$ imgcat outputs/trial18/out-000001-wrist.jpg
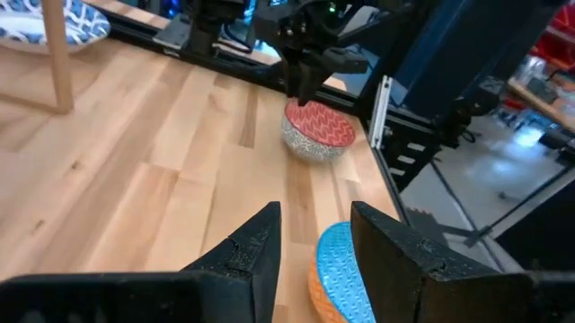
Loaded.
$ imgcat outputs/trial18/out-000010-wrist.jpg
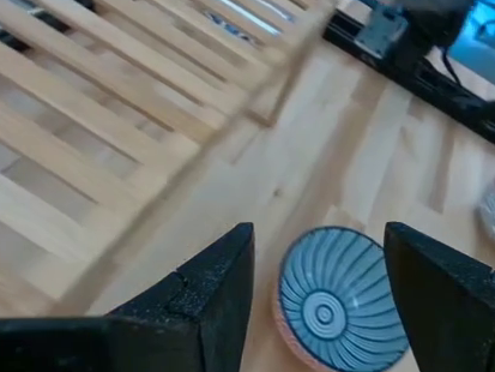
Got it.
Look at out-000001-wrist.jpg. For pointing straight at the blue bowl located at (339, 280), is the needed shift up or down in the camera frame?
Down
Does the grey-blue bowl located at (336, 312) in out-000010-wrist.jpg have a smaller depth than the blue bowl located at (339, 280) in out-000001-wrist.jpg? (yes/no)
No
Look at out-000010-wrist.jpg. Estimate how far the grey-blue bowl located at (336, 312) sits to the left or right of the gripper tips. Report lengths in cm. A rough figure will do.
Right by 3 cm
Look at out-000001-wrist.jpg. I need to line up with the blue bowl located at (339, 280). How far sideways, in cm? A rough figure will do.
Right by 3 cm
